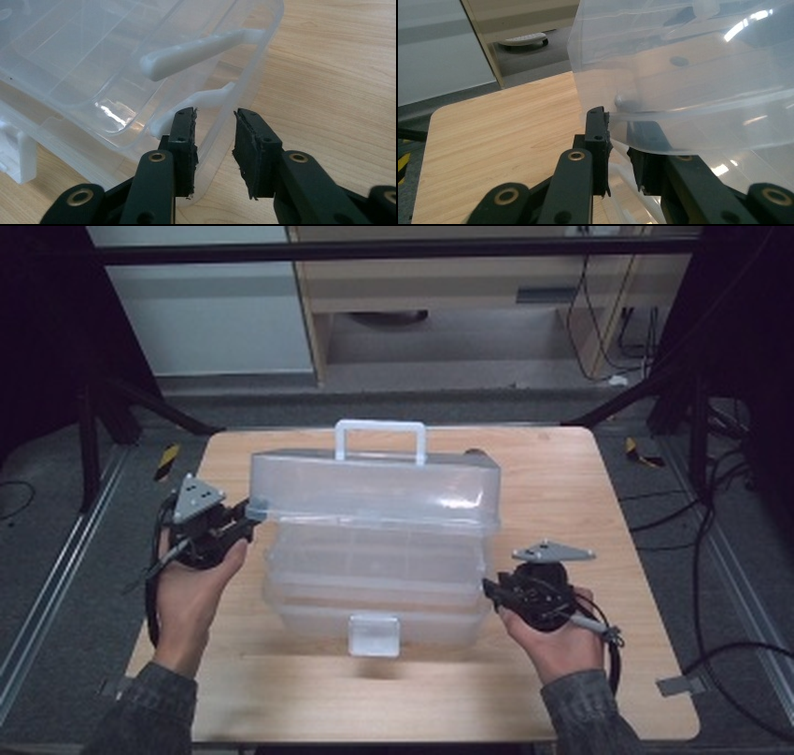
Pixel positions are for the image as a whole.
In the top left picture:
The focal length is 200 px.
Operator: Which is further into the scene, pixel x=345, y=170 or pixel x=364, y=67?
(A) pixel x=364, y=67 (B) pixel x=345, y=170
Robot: A
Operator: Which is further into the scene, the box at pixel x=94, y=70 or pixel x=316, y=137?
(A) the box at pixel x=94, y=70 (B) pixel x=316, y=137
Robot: A
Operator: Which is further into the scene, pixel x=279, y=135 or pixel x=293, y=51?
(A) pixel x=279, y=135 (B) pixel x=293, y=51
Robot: B
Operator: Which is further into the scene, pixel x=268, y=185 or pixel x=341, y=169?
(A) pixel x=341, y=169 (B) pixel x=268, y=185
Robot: A
